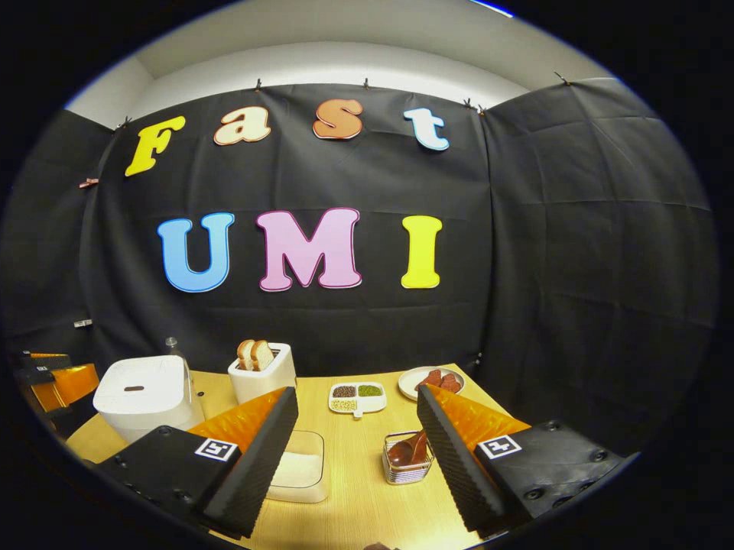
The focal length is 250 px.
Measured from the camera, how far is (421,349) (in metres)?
0.942

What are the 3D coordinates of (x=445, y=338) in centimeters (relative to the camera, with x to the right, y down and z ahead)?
(33.3, 30.3, 96.9)

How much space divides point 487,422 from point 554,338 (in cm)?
91.5

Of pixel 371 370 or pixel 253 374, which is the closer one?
pixel 253 374

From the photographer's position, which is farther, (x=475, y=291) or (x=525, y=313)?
(x=475, y=291)

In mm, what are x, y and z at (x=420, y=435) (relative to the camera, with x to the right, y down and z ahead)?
(94, 301, 319)

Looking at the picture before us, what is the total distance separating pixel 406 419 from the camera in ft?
1.627

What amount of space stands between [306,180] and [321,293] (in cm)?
46.3

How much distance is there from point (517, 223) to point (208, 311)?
1.280 metres

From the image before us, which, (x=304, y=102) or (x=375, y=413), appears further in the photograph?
(x=304, y=102)

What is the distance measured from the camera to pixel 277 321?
79.7cm

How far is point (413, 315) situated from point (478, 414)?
2.789 ft

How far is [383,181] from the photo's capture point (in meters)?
0.897

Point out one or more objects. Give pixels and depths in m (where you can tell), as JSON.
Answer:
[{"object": "wire chopstick holder", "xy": [407, 472]}, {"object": "white rice cooker", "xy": [141, 393]}, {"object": "white toaster", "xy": [260, 374], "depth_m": 0.478}, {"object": "divided dish", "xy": [355, 397], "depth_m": 0.600}, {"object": "wooden table", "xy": [363, 496]}]

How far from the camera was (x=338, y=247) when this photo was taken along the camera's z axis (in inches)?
33.19

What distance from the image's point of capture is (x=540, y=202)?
0.774 metres

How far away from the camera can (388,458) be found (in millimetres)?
292

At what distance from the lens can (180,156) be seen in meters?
0.633
